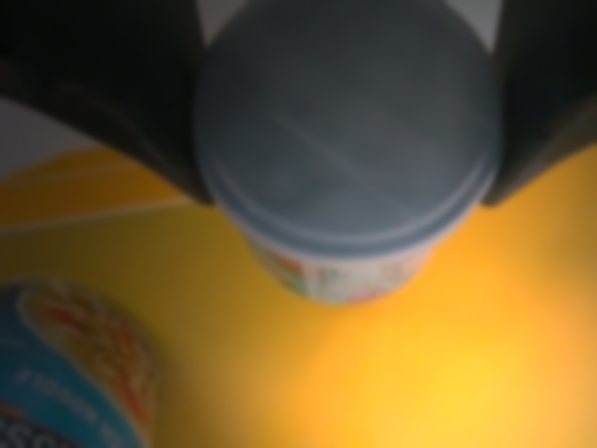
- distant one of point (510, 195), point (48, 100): Point (510, 195).
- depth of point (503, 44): 0.115 meters.
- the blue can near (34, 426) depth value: 0.129 meters.
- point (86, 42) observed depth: 0.075 meters.
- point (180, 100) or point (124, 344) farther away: Point (124, 344).
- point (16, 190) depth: 0.352 meters.
